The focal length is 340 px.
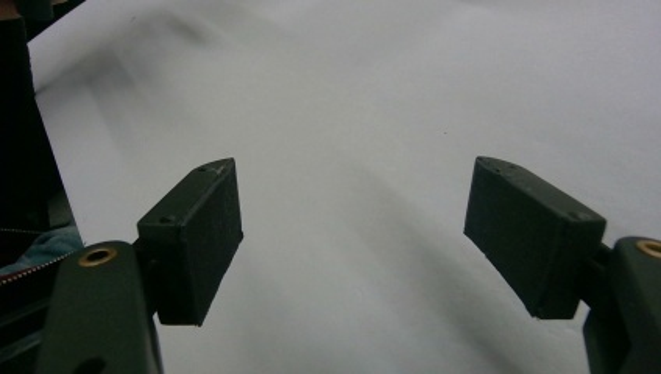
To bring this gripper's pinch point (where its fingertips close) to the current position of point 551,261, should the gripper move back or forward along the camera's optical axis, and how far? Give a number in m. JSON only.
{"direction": "back", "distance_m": 0.041}

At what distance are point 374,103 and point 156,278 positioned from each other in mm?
153

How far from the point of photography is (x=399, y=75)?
0.199 m

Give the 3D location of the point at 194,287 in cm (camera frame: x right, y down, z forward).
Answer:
(-3.0, 2.2, 7.4)

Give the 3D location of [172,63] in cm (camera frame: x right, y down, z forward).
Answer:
(-13.9, -10.9, 29.6)

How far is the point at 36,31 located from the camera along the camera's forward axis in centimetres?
46.2

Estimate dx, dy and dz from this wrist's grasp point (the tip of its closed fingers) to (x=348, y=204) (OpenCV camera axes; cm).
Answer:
(0.0, 0.2, 5.3)

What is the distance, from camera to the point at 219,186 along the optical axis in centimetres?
8.9

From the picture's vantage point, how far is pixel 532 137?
152mm

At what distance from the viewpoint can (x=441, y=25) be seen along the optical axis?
0.211m

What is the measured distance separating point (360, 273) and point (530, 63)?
0.139m

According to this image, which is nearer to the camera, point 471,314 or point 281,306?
point 471,314

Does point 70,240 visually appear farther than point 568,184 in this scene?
Yes

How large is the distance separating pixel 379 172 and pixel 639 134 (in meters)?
0.108

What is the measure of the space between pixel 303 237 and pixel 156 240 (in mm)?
97

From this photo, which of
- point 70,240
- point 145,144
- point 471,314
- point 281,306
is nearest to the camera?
point 471,314

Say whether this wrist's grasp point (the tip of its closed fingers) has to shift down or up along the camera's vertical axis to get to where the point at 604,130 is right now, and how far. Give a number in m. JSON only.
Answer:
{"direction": "up", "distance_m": 0.031}

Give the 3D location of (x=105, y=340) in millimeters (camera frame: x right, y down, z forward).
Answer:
(-34, 23, 50)

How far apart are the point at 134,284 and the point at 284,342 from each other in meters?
0.094

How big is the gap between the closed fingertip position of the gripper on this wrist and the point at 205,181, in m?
0.049

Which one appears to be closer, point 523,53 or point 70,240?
point 523,53

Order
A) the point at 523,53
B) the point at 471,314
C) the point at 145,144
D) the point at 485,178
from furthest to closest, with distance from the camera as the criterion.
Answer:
the point at 145,144 > the point at 523,53 > the point at 471,314 > the point at 485,178

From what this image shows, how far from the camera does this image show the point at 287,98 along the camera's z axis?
0.725 ft

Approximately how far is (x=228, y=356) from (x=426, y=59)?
0.613 feet

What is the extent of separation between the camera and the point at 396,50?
8.35 inches

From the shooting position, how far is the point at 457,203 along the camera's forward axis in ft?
0.484

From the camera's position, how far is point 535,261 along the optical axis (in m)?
0.075
